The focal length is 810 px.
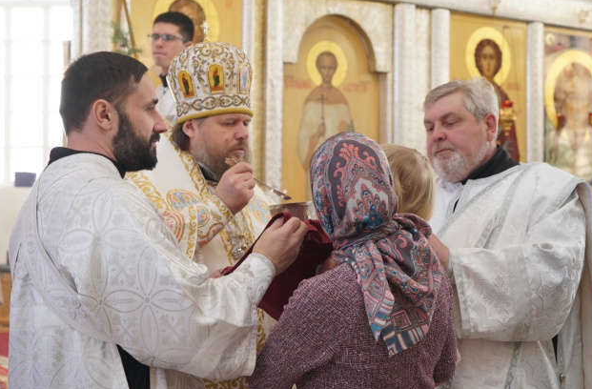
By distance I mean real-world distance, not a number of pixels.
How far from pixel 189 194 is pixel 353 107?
23.9 ft

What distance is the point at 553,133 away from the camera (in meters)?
11.3

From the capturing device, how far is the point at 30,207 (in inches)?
82.1

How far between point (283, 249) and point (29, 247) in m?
0.66

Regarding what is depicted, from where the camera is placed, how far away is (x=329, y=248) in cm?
228

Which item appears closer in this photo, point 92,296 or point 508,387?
point 92,296

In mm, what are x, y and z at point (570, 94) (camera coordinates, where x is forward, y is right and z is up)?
(11546, 3946, 1432)

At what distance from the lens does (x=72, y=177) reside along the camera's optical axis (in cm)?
202

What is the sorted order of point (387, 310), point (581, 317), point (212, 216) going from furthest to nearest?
point (581, 317)
point (212, 216)
point (387, 310)

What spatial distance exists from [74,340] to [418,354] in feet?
2.80

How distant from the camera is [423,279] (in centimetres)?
198

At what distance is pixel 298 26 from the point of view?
30.5ft

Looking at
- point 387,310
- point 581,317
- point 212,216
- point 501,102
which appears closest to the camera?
point 387,310

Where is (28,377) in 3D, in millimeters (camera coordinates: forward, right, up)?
(2082, -690, -470)

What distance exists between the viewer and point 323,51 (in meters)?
9.66

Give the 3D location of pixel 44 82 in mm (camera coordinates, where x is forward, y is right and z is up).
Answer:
(12660, -3969, 1767)

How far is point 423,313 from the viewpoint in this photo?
199 centimetres

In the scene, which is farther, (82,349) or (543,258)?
(543,258)

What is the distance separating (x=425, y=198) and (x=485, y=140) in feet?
3.20

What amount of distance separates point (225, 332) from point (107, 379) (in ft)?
1.05

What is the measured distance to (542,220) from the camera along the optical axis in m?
2.90

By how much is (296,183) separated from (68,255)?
7.51 meters

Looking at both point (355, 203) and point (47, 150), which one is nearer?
point (355, 203)
